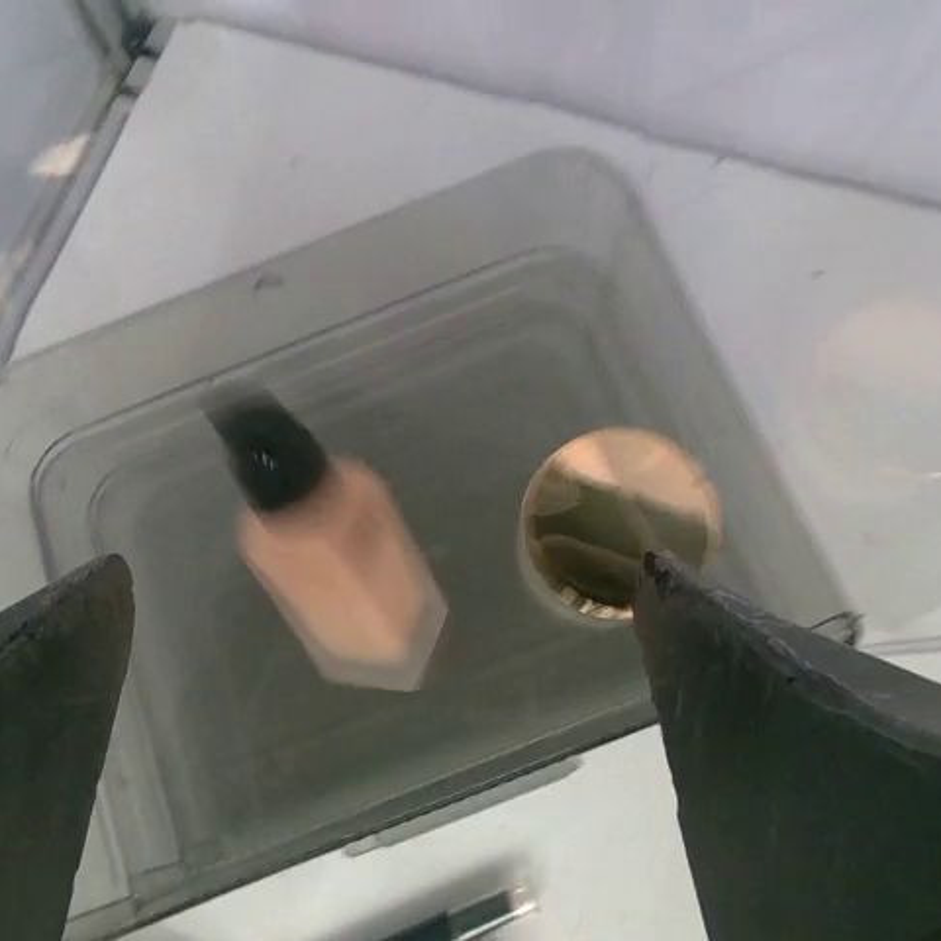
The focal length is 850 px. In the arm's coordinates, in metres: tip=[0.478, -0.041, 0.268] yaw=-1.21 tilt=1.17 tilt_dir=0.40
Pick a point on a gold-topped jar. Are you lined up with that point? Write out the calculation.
Gold-topped jar: at (620, 522)
Where the gripper would land, going straight down: (441, 666)
Offset right in the picture ~ 0.062 m
Offset up in the picture ~ 0.036 m
Picture right, in the arm's axes = (cos(yaw), sin(yaw)) = (cos(-1.21), sin(-1.21)) = (0.353, -0.936)
Picture up, in the arm's axes = (-sin(yaw), cos(yaw)) = (0.936, 0.353)
Move = offset right * picture right + offset up * picture up = 0.062 * (0.353, -0.936) + 0.036 * (0.936, 0.353) = (0.056, -0.045) m
Goal = tip + move = (0.478, -0.041) + (0.056, -0.045) = (0.534, -0.086) m
Distance to move = sqrt(0.056**2 + (-0.045)**2) = 0.072 m
Lined up (within 0.02 m)? 0.072 >= 0.02, so no
